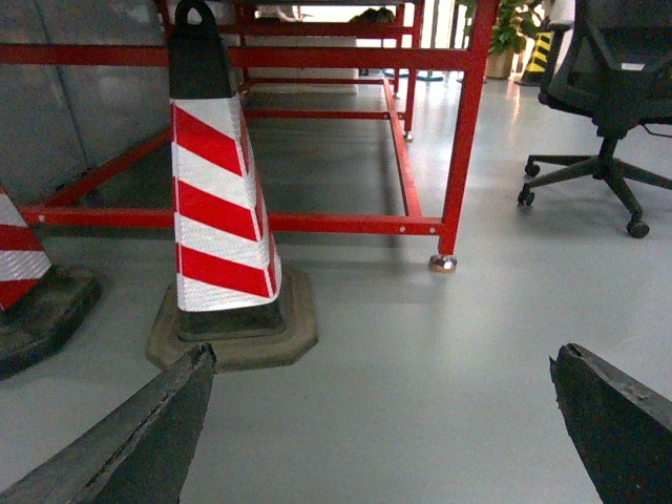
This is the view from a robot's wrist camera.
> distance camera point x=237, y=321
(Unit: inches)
35.7 inches.
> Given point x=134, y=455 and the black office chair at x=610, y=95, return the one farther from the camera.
The black office chair at x=610, y=95.
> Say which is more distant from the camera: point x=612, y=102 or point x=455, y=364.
Point x=612, y=102.
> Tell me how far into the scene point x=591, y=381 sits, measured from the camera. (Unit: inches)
3.4 inches.
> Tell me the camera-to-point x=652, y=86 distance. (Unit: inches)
49.9 inches.
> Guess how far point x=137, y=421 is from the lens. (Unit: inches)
2.8 inches.
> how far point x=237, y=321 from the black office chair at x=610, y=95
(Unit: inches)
50.7 inches.
